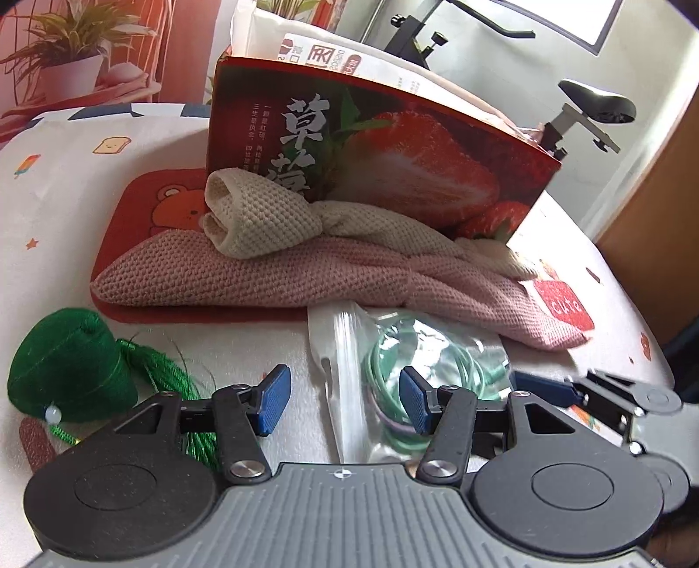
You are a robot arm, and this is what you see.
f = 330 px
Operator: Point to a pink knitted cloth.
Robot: (x=280, y=280)
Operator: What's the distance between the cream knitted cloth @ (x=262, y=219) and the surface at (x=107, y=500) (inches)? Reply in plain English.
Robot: Roughly 5.3 inches.
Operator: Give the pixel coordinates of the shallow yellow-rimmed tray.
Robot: I can't see the shallow yellow-rimmed tray here.
